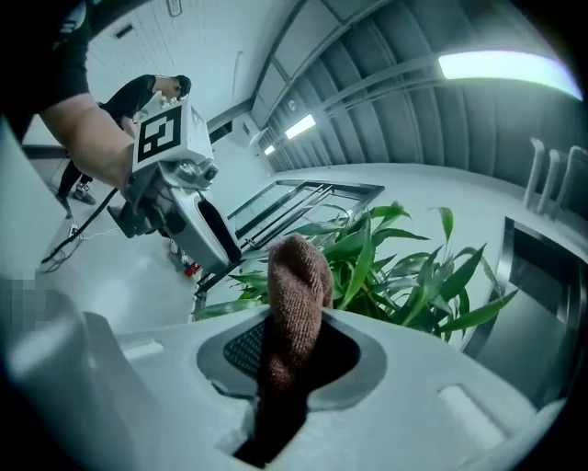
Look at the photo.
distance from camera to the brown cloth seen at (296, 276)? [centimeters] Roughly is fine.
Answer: 8 centimeters
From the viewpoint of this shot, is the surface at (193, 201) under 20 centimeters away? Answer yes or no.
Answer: Yes
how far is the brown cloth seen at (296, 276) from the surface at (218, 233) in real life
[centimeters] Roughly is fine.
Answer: 14 centimeters
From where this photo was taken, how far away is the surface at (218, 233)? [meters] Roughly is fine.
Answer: 0.17 meters
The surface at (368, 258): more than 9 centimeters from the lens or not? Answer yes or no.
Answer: Yes
